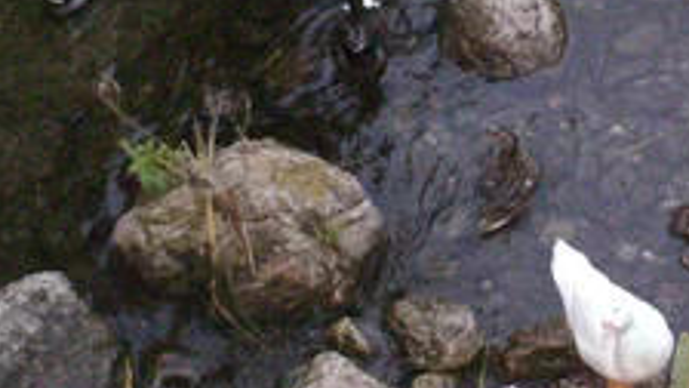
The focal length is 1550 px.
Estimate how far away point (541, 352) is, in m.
6.367
